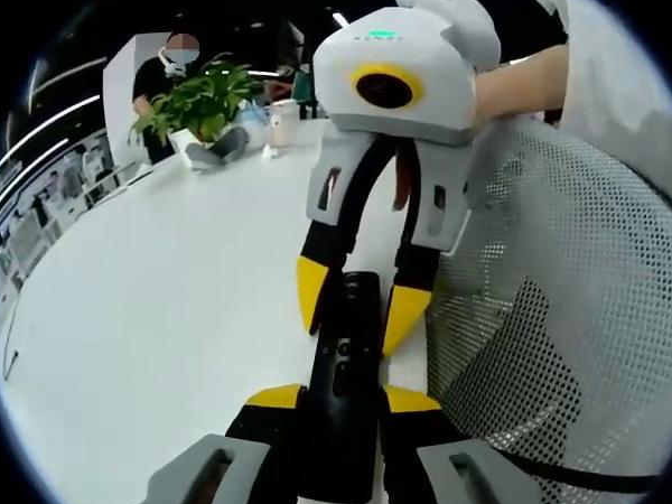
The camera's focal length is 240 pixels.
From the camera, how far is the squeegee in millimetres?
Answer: I'd need a view that shows the squeegee, and this one doesn't.
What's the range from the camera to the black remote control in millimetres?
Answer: approx. 106 millimeters
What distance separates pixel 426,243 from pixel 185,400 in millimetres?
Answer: approx. 173 millimeters
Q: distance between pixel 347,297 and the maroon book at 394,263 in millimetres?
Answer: This photo doesn't show any maroon book.
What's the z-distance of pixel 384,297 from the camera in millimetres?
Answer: approx. 176 millimeters
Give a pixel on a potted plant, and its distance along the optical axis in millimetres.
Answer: 197,98, 422 millimeters
